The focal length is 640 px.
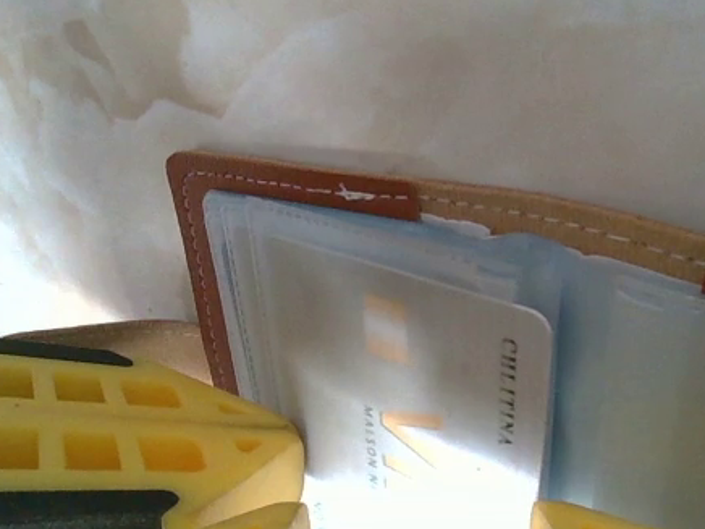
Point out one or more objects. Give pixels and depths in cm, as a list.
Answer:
- credit cards (401, 366): 10.2 cm

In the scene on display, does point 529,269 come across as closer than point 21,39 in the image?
Yes

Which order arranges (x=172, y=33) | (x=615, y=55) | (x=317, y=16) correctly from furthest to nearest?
1. (x=172, y=33)
2. (x=317, y=16)
3. (x=615, y=55)

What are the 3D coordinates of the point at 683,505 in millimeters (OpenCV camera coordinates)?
(48, 35, 86)

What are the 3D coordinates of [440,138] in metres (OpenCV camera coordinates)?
(0.013, -0.019, 0.094)

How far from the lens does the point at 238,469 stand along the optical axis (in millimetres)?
106

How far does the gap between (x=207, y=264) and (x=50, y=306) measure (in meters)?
0.091

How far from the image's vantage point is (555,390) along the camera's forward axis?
9.0cm

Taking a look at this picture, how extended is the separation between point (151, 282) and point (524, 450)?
0.102 metres

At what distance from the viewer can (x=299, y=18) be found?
102 mm

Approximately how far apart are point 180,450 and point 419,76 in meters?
0.072

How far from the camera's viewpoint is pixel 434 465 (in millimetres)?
102

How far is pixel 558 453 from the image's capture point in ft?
0.303

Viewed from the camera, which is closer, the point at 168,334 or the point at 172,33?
the point at 172,33

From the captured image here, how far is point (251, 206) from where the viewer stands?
0.117m

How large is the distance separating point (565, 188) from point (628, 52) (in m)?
0.019

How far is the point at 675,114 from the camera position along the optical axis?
0.073 m

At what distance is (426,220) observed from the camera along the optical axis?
0.321 feet
